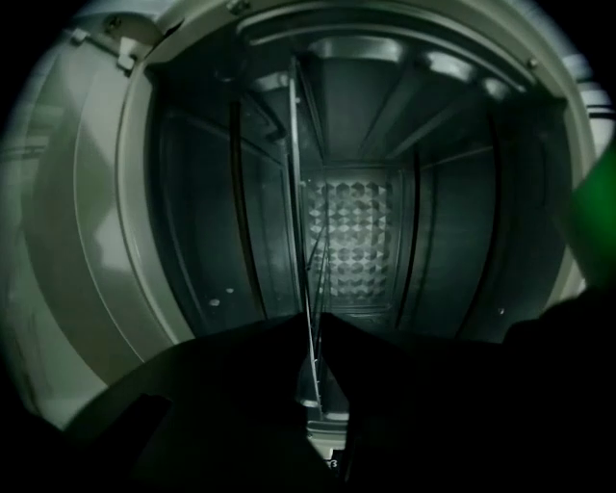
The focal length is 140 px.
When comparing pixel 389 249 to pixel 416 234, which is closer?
pixel 416 234

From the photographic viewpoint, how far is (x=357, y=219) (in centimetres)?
24.8

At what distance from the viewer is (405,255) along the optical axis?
0.771ft

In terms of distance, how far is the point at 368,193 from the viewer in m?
0.23

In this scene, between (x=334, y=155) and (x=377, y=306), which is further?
(x=377, y=306)

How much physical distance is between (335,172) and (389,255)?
181 millimetres

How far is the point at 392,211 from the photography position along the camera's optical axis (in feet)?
0.77

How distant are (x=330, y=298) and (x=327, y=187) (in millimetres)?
224

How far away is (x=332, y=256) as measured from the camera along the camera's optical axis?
0.28 meters

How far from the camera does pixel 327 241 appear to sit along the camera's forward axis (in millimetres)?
267

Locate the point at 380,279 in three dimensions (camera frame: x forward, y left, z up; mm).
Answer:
(274, -140, -69)

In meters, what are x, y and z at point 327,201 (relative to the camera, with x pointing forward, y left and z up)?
(0.248, -0.029, 0.077)

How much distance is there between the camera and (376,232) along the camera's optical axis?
249 mm

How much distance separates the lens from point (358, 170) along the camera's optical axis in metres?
0.22

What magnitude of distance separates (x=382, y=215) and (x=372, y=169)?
0.08m

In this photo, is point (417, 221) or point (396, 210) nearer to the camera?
point (417, 221)

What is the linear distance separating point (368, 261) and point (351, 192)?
132 mm
